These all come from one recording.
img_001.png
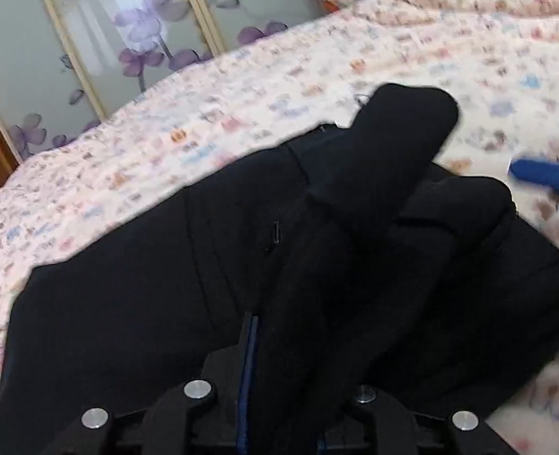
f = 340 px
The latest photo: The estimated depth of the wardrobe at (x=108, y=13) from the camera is 158 cm.
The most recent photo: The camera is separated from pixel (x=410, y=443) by 5 cm.
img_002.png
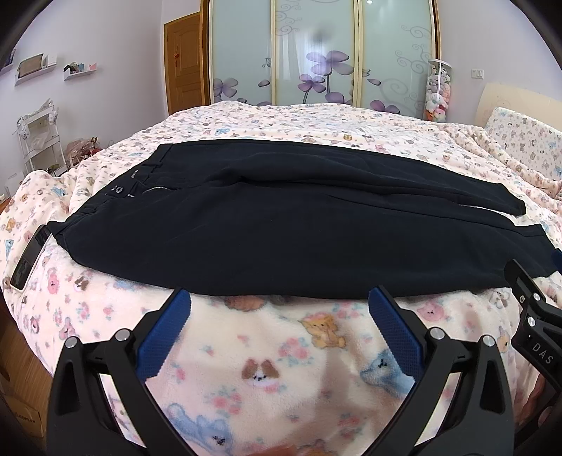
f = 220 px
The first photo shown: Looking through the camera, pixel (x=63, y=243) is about 37 cm away.
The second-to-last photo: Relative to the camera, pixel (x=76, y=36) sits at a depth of 159 cm.
